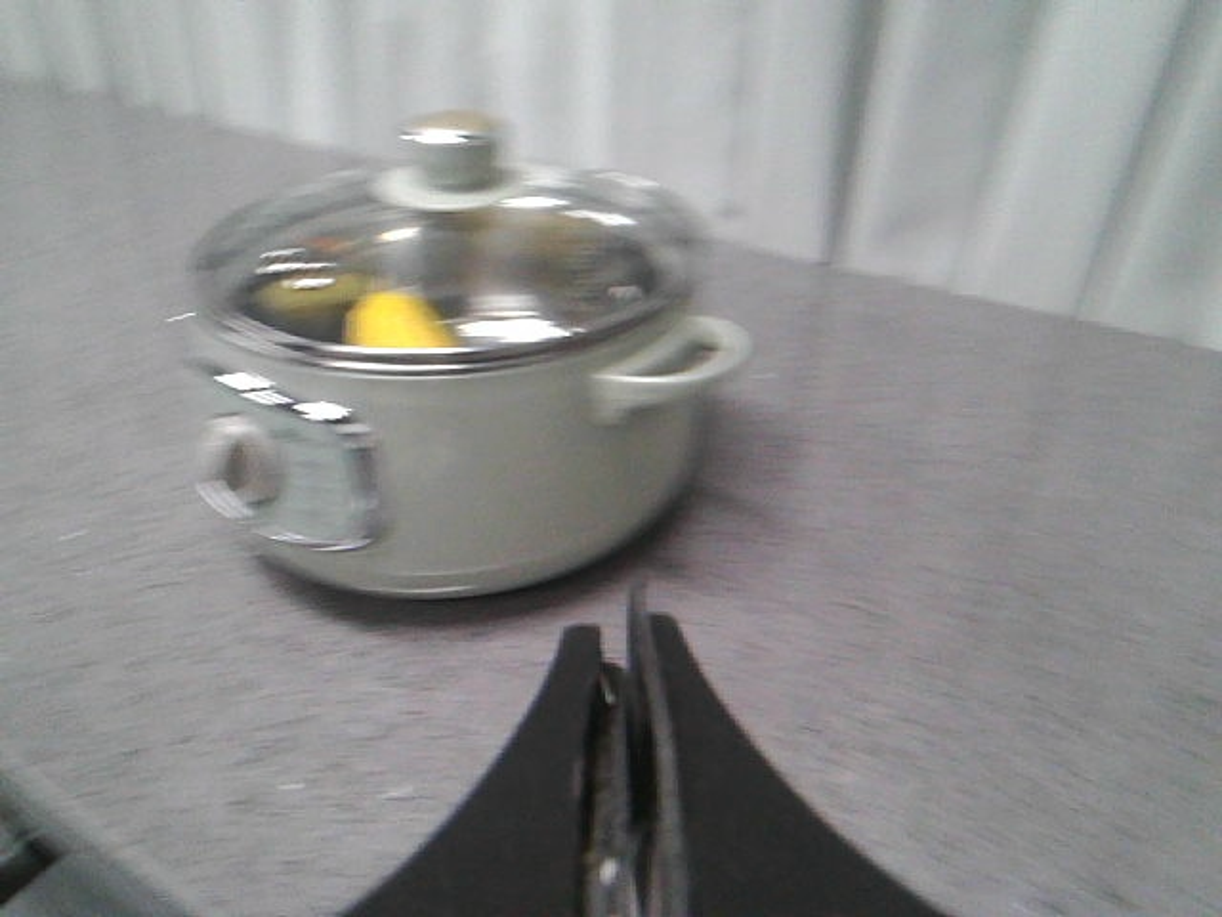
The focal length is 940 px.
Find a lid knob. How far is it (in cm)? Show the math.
Position in the image: (451, 144)
Opposite edges: (409, 150), (497, 150)
Apparent span = 497 - 409 = 88 px
True span: about 3.9 cm
Distance from the camera = focal length * true span / apparent span = 940 * 3.9 / 88 = 41.7 cm
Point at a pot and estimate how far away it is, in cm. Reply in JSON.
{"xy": [455, 363], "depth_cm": 36.2}
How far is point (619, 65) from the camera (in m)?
0.789
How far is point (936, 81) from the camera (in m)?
0.673
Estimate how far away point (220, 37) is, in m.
1.039
